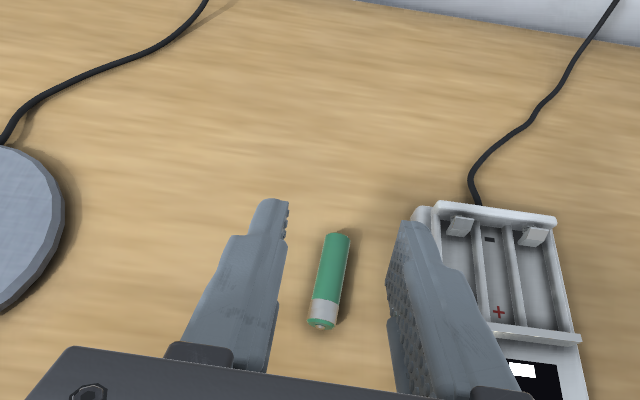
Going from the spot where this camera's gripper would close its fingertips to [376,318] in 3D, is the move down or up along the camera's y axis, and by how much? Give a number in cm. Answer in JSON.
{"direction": "down", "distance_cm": 4.6}

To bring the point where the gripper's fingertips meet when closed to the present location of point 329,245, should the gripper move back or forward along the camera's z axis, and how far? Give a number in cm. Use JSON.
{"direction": "forward", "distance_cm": 6.3}

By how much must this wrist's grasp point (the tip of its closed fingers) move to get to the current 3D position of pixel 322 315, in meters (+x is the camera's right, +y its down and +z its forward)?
(-0.006, 0.039, 0.043)

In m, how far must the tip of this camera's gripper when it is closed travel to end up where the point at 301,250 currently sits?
0.077

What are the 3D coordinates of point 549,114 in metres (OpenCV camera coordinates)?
(0.171, -0.064, 0.303)

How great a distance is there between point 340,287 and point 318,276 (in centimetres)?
1.3

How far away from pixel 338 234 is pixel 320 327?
49 mm

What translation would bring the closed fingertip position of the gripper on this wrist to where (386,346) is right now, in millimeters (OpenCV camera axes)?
(26, 58, 53)

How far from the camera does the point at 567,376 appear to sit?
19.0cm

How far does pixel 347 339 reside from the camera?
0.205 metres

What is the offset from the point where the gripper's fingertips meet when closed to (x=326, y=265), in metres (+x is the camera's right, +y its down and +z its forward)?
(-0.004, 0.018, 0.057)

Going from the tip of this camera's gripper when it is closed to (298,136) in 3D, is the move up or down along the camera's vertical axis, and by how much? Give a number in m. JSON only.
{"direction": "up", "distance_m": 0.058}

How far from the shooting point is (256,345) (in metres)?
0.083

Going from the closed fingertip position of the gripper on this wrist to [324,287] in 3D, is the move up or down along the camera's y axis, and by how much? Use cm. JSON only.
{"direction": "down", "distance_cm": 2.8}

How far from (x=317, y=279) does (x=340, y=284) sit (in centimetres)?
1.2

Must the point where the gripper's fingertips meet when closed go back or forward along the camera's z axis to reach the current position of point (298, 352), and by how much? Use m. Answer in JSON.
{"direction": "forward", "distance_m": 0.047}

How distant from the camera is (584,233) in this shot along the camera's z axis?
0.829ft

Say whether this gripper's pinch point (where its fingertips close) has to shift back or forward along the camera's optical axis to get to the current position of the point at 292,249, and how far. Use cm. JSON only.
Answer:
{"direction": "forward", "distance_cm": 7.3}

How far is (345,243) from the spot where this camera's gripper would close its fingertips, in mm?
65

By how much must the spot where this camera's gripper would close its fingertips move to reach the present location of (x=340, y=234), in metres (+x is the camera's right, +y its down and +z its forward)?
(0.004, 0.002, 0.065)
